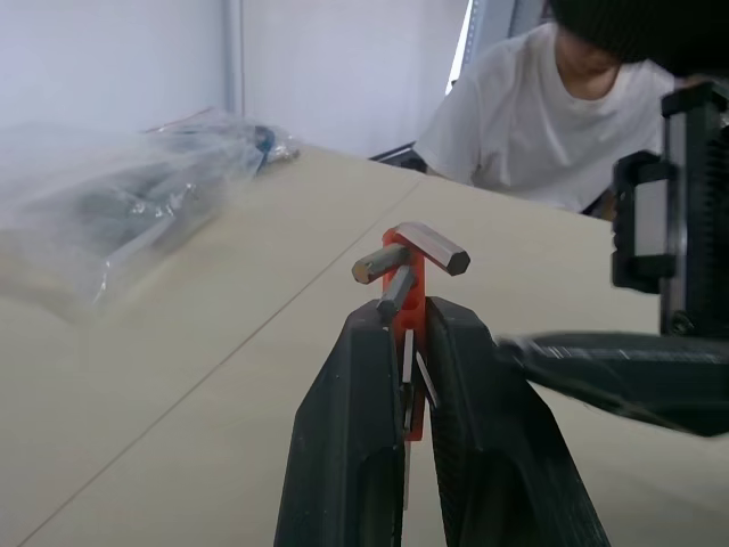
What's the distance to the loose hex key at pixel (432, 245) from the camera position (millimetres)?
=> The depth is 94 mm.
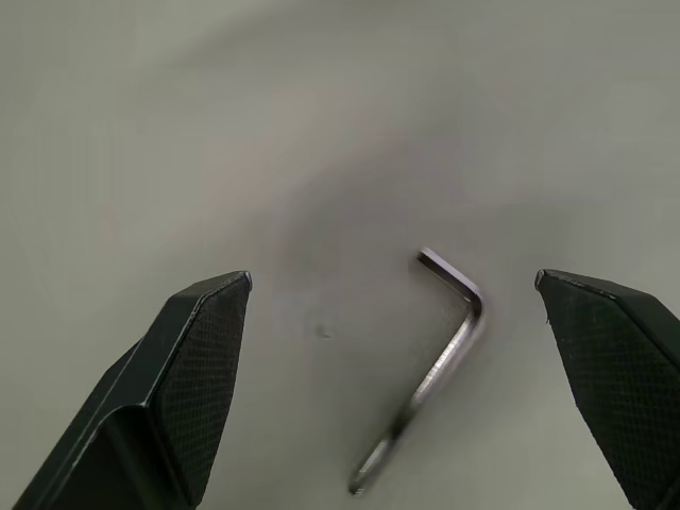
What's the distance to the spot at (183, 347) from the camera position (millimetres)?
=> The depth is 66 mm.
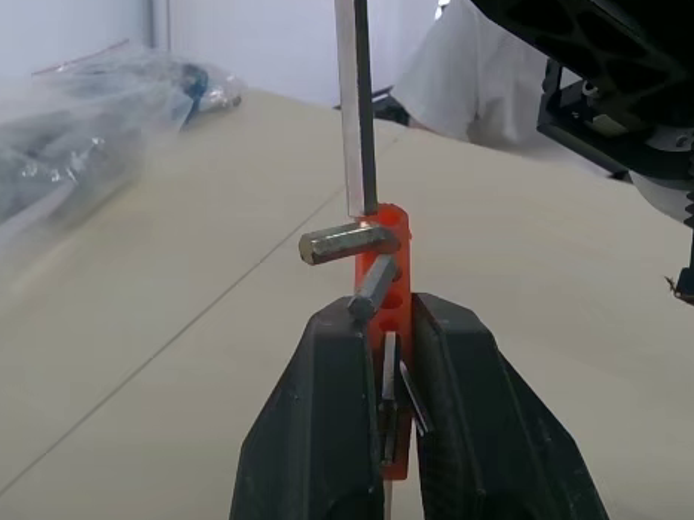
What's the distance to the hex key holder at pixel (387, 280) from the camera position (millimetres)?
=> The depth is 91 mm.
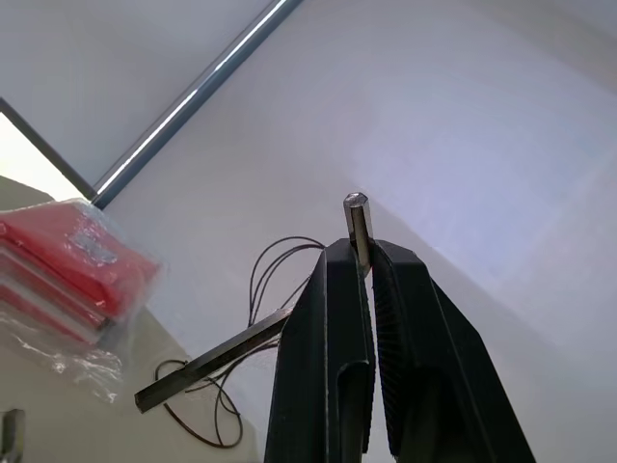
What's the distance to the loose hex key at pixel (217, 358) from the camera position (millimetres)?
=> The depth is 114 mm.
